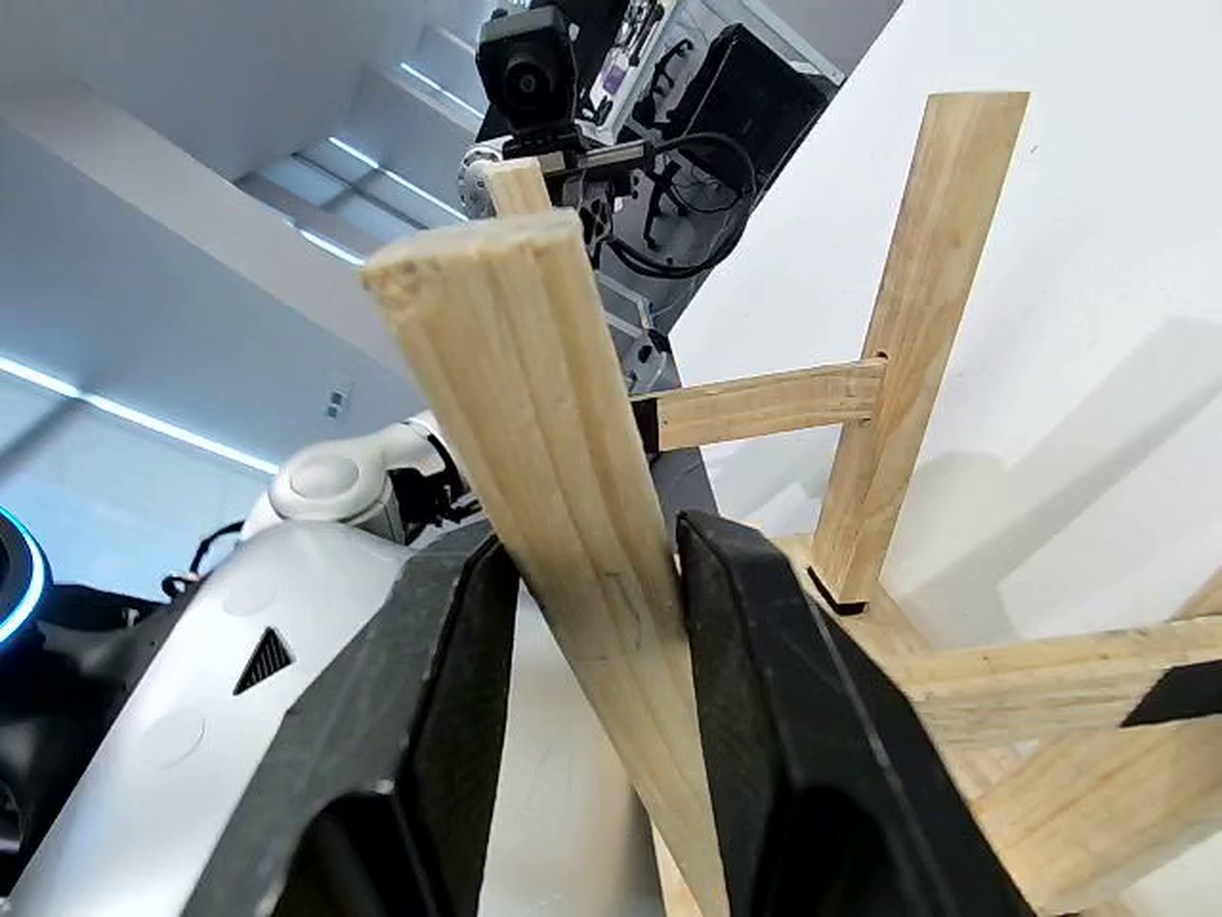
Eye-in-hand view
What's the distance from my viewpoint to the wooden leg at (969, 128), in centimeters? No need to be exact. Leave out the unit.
18
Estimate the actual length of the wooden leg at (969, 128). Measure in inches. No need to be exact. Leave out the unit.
8
